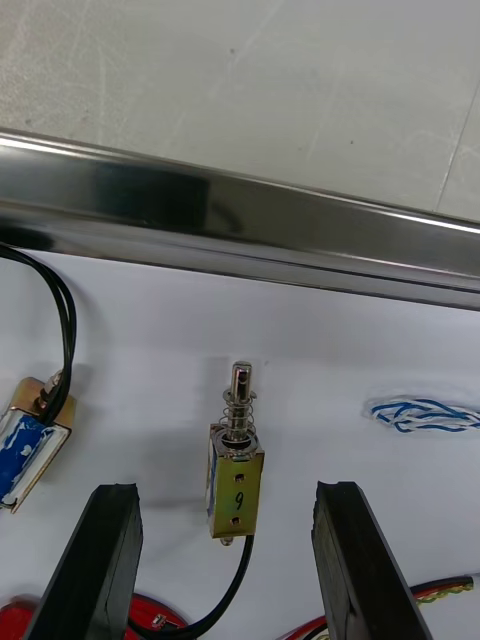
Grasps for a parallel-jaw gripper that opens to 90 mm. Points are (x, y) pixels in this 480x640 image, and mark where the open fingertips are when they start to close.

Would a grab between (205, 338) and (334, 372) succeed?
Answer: No

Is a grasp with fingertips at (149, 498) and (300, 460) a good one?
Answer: Yes

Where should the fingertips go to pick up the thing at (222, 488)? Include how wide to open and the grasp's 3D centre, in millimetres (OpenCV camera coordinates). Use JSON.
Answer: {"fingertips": [[170, 445], [289, 436]], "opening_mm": 36, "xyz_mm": [0, 39, 118]}

